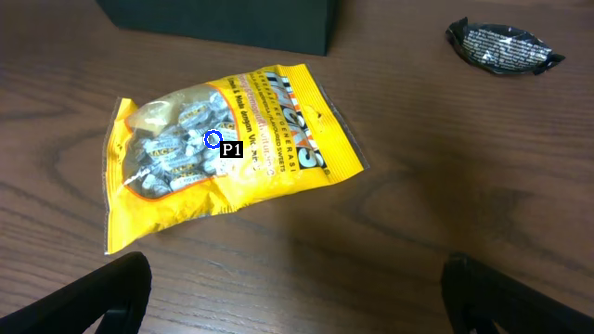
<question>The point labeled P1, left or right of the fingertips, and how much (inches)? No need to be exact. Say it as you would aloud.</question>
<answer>left: two inches</answer>
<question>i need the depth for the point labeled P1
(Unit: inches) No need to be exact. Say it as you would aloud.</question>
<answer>eight inches</answer>
